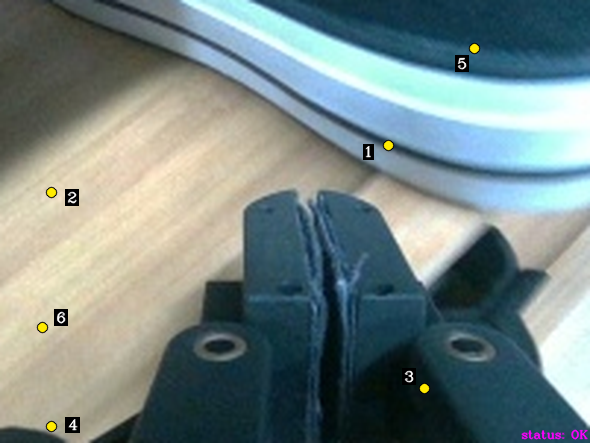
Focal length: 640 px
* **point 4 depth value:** 11.2 cm
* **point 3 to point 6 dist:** 8.8 cm
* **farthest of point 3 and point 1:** point 1
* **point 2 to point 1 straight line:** 7.8 cm
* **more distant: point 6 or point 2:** point 2
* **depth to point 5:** 12.0 cm
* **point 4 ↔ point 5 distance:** 10.4 cm
